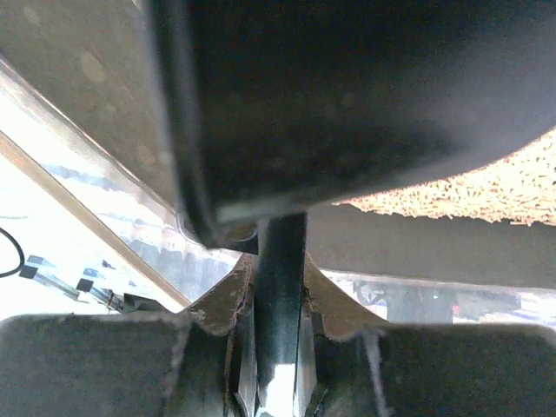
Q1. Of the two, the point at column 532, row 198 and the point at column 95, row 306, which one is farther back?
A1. the point at column 95, row 306

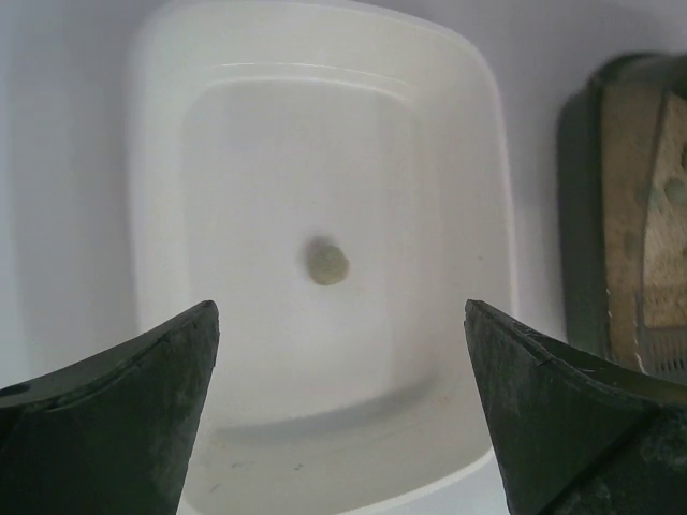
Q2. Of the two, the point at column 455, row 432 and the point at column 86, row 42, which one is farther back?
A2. the point at column 455, row 432

